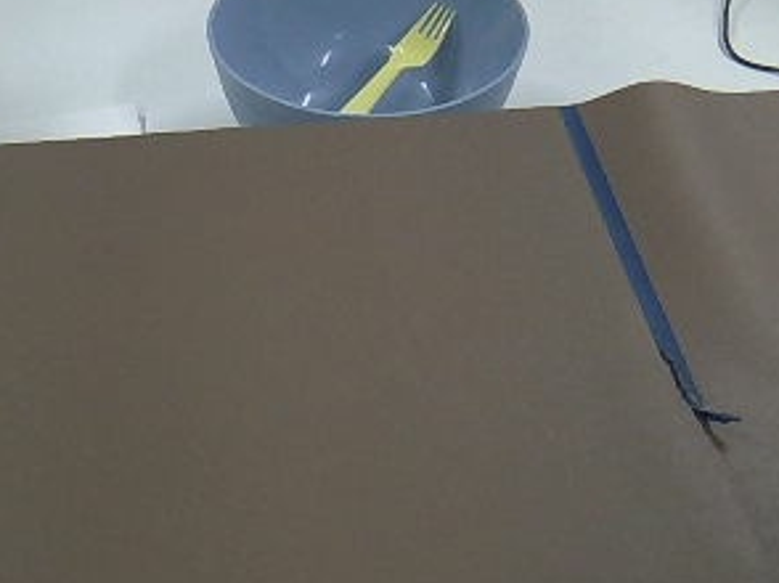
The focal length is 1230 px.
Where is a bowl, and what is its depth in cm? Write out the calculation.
Location: (303, 27)
Opposite edges: (210, 41), (525, 20)
Apparent span = √((525 − 210)² + (41 − 20)²) = 316 px
Real span ≈ 19.5 cm
Depth = focal length × real span ÷ apparent span = 1230 × 19.5 ÷ 316 = 75.9 cm
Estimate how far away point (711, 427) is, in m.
0.53
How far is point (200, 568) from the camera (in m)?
0.49
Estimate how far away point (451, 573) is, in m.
0.49
